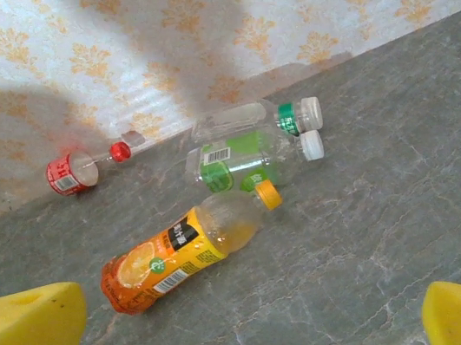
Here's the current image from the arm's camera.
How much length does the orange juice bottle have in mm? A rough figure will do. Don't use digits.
two hundred millimetres
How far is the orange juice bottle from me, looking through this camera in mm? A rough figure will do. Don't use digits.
three hundred thirty-four millimetres
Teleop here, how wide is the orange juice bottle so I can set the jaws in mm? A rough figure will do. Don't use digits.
fifty-five millimetres
